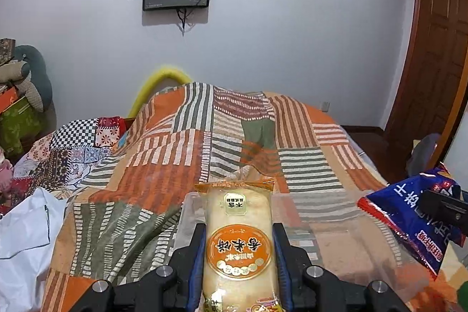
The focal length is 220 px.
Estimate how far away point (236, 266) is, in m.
0.091
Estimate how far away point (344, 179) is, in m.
0.462
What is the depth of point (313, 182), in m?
0.465
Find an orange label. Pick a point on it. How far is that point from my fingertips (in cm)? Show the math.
Where the fingertips would meet: at (240, 231), depth ≈ 13.1 cm
Orange label: at (239, 250), depth ≈ 9.6 cm
Ahead = object depth − fingertip depth = 9.6 − 13.1 = -3.5 cm
Right of the fingertips ≈ -0.1 cm
Down from the fingertips ≈ 0.0 cm
Distance = √(ahead² + right² + down²) = √((-3.5)² + (-0.1)² + 0.0²) = 3.5 cm
